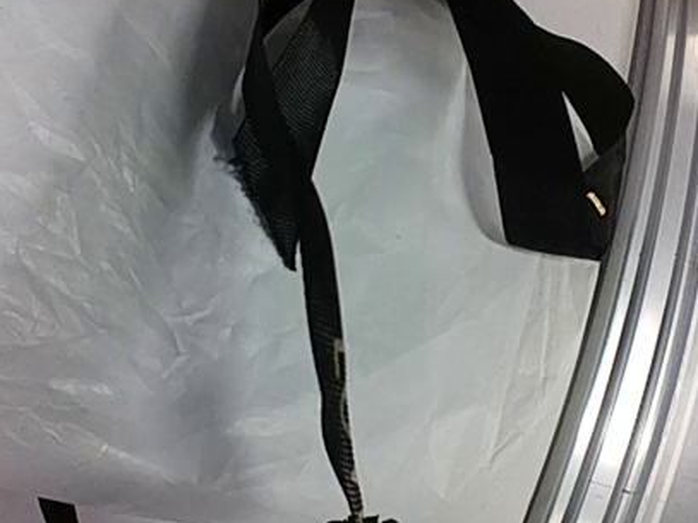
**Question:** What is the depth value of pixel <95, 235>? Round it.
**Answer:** Around 11 cm.

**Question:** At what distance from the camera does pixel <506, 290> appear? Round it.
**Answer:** Around 17 cm.

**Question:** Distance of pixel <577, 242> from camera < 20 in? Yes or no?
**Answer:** Yes.

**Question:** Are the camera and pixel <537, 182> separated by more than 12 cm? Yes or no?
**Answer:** Yes.

